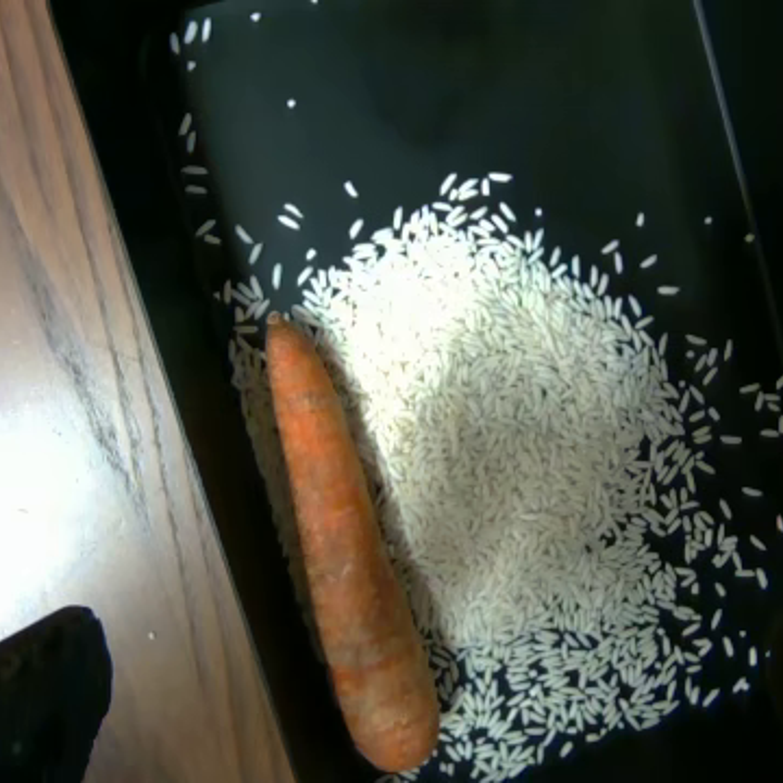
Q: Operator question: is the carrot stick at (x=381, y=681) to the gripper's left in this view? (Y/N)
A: Y
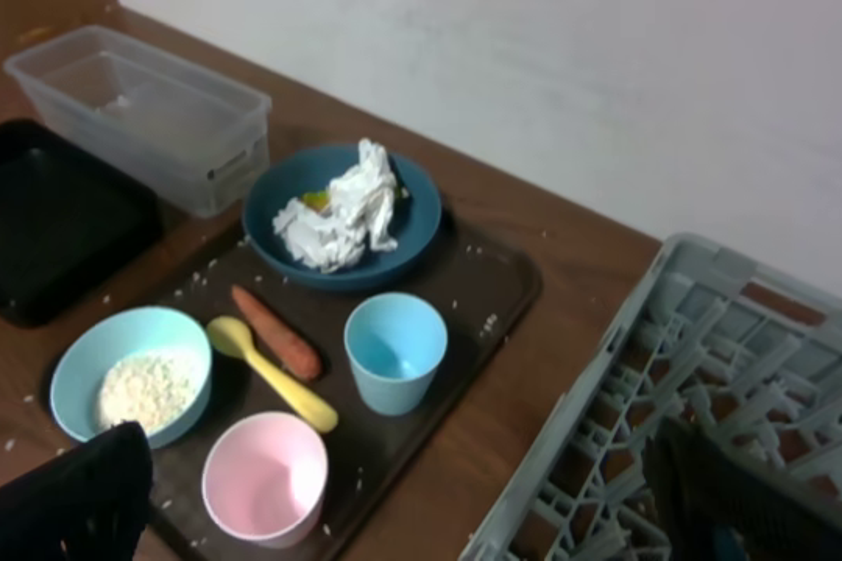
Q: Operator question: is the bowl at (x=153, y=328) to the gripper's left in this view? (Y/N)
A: Y
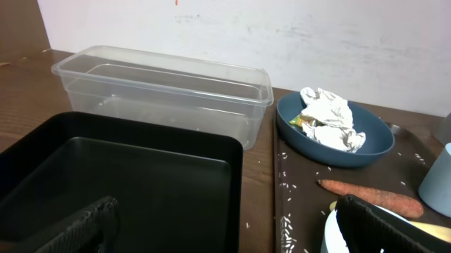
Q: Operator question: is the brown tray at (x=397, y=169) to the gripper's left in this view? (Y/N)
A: N
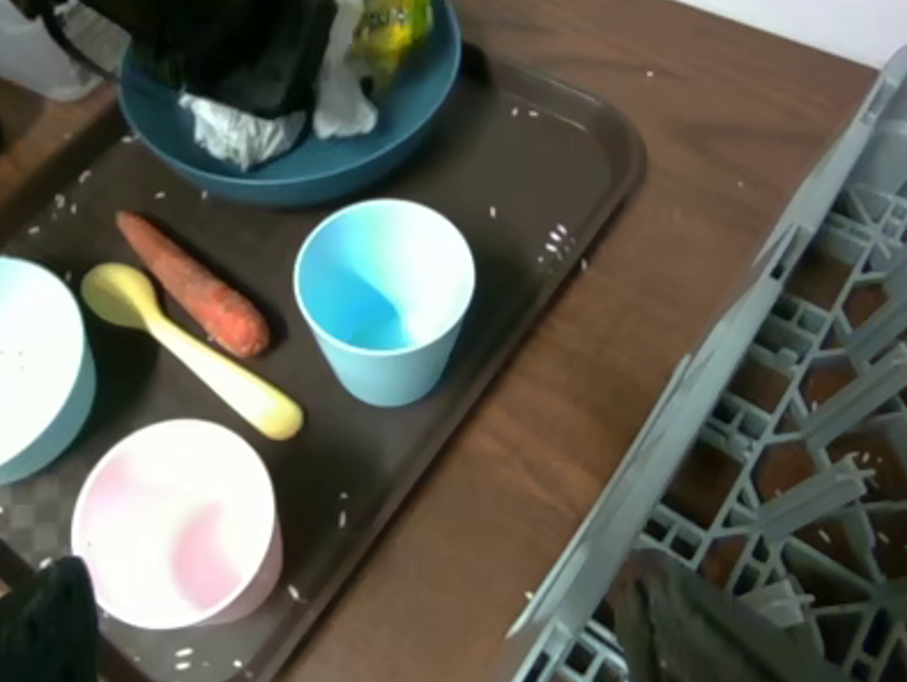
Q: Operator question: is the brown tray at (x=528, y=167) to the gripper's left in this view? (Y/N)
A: N
